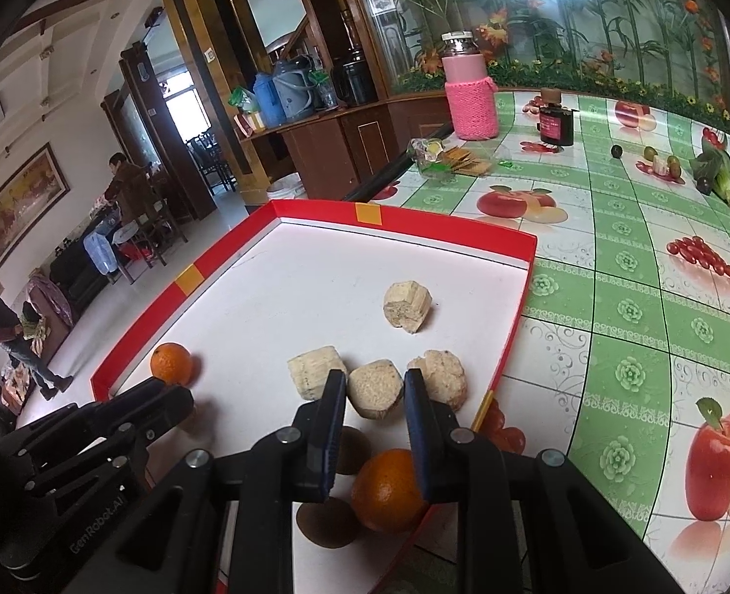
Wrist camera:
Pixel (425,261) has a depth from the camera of 0.214 m.
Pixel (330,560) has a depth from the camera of 0.092 m.
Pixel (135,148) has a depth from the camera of 3.044 m.
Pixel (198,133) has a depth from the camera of 3.384 m.
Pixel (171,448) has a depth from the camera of 0.146 m.
